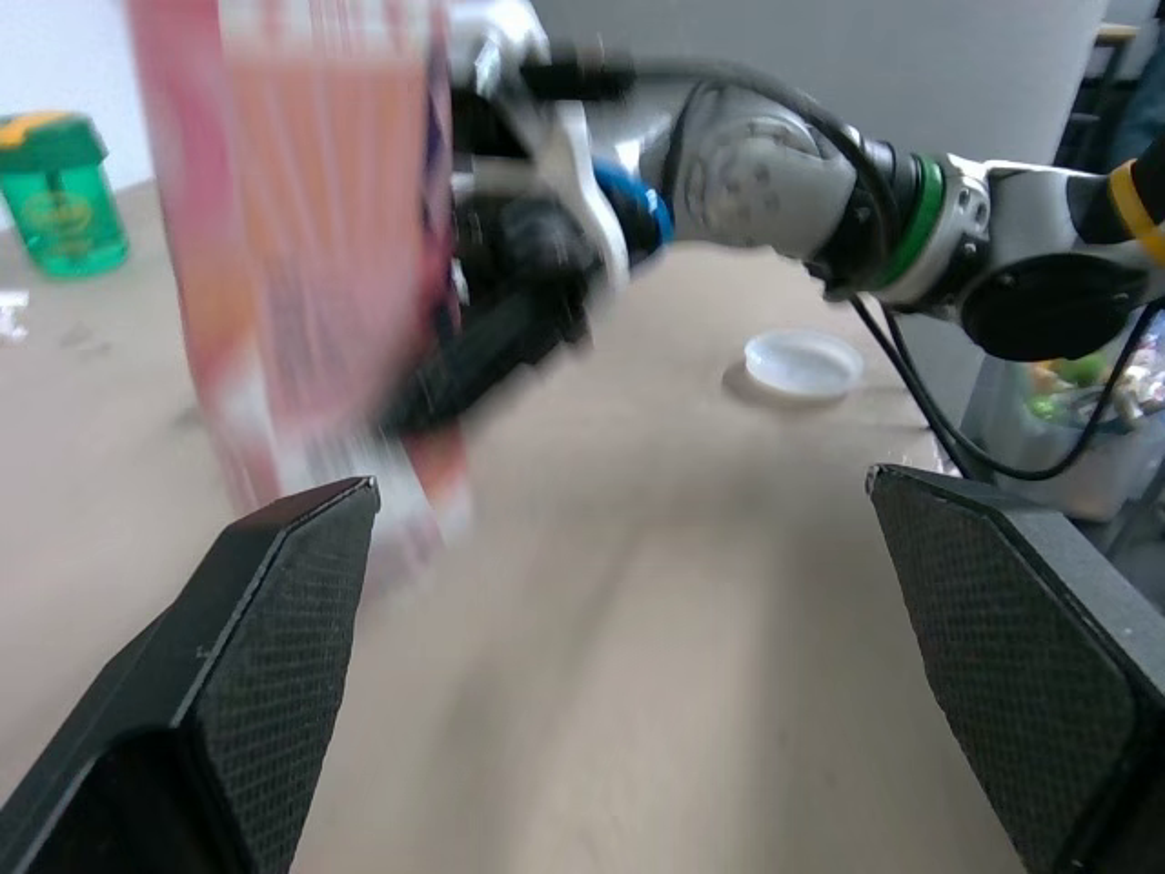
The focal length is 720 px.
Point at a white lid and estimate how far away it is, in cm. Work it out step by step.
Location: (800, 365)
Opposite edges: (747, 358), (861, 370)
Size in the image = sqrt((861 - 747)^2 + (370 - 358)^2) = 115 px
Real size: about 6.5 cm
Depth = focal length * real size / size in the image = 720 * 6.5 / 115 = 40.7 cm
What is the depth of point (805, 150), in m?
0.27
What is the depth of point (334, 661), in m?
0.08
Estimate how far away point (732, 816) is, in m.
0.19
